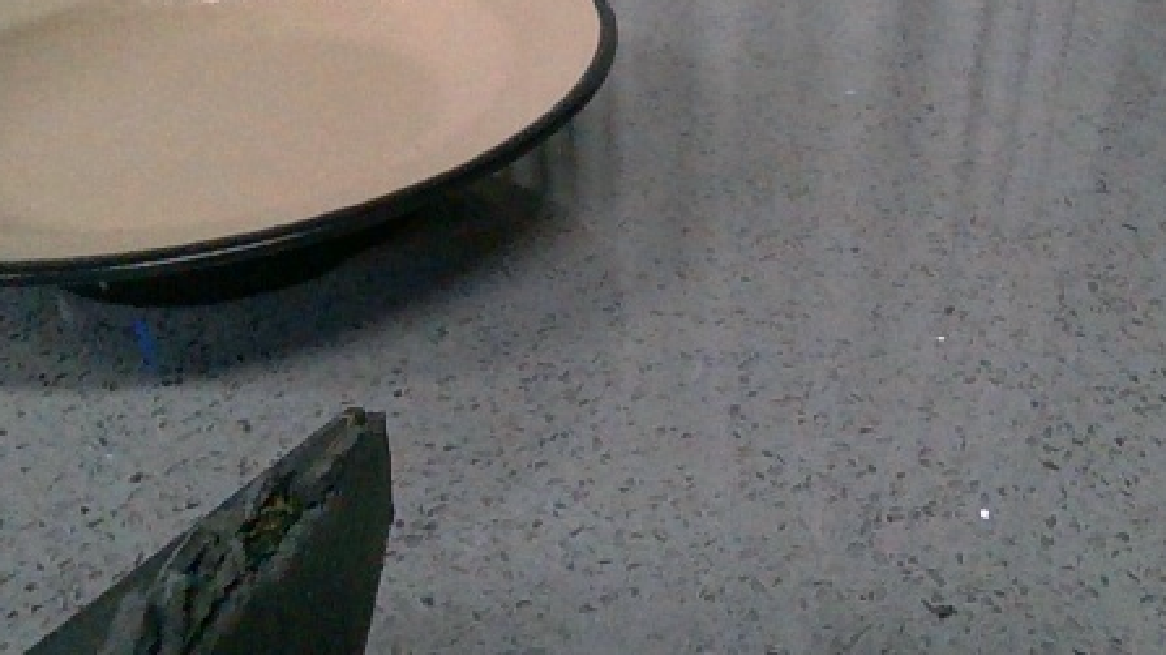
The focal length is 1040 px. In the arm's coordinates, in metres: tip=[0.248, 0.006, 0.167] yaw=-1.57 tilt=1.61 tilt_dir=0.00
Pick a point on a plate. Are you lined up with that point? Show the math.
Plate: pixel (134, 105)
Spot straight below the gripper: below the image
Gap right in the image ≈ -0.174 m
Gap up in the image ≈ 0.202 m
Image right, in the arm's axes = (cos(yaw), sin(yaw)) = (cos(-1.57), sin(-1.57)) = (0.001, -1.000)
Image up, in the arm's axes = (-sin(yaw), cos(yaw)) = (1.000, 0.001)
Move = gap right * image right + gap up * image up = -0.174 * (0.001, -1.000) + 0.202 * (1.000, 0.001) = (0.202, 0.174) m
Target = tip + move = (0.248, 0.006) + (0.202, 0.174) = (0.450, 0.180) m
Length of the move = sqrt(0.202^2 + 0.174^2) = 0.267 m
Lined up (within 0.02 m)? 0.267 >= 0.02, so no
